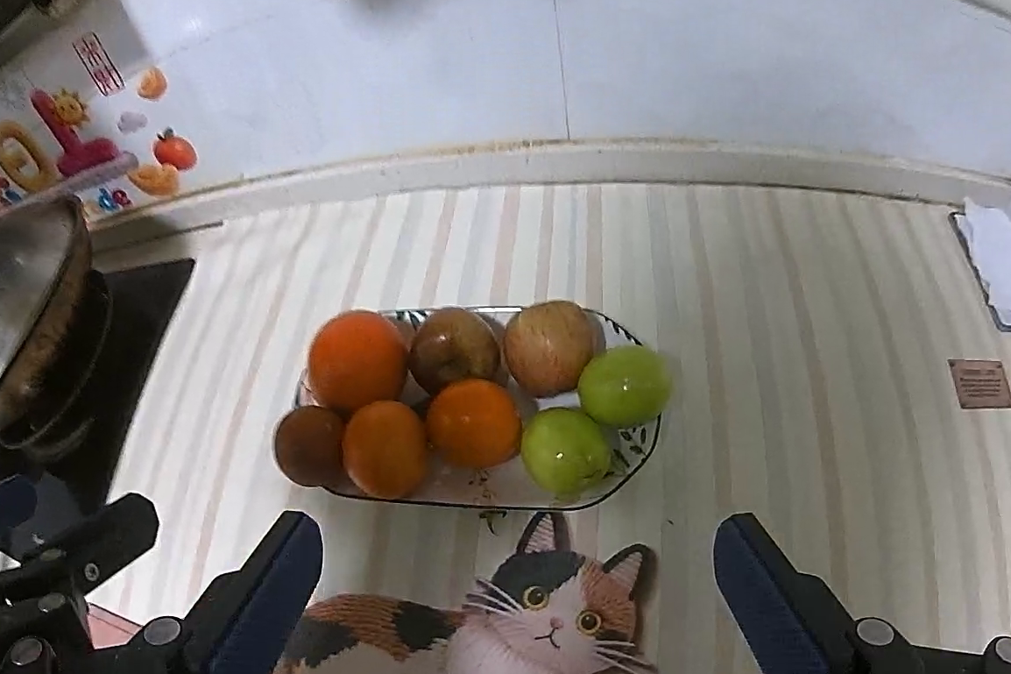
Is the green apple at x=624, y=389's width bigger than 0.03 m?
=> yes
